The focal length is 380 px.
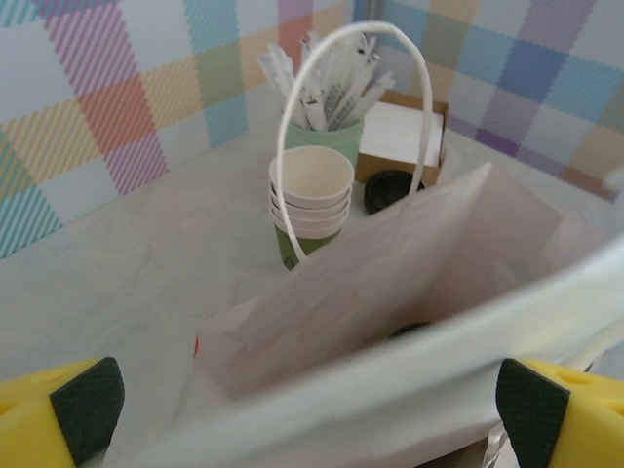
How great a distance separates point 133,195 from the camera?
1.940ft

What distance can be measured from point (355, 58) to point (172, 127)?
1.004 feet

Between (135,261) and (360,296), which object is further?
(135,261)

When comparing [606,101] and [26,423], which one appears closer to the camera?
[26,423]

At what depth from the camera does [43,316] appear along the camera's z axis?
0.448 meters

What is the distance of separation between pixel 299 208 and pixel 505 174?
19.6 cm

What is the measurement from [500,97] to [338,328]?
658mm

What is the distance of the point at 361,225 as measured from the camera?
218 mm

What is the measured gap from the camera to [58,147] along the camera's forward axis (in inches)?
19.02

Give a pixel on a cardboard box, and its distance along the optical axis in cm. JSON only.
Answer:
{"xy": [405, 141], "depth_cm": 64.4}

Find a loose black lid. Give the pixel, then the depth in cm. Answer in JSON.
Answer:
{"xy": [390, 189], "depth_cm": 58.7}

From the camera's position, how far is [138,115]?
21.34 inches

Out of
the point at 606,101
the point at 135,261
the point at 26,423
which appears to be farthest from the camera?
the point at 606,101

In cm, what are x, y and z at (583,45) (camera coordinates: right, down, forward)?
(44.1, -30.3, 60.3)

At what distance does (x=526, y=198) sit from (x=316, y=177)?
0.245m

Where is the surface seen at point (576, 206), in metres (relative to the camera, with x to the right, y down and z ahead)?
(0.438, -0.047, 0.614)

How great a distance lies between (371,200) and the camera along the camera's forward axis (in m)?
0.565

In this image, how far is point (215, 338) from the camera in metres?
0.175

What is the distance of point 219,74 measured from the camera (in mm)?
612
